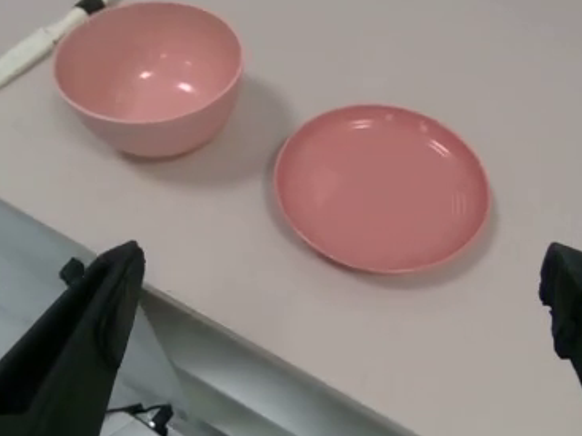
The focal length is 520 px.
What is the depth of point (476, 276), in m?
0.387
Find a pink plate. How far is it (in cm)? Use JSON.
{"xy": [381, 183], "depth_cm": 43.1}
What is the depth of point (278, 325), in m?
0.362
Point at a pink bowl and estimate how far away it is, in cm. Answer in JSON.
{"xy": [148, 62], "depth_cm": 45.6}
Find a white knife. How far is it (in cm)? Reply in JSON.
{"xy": [21, 57], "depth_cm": 48.8}
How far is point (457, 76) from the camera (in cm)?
50.0
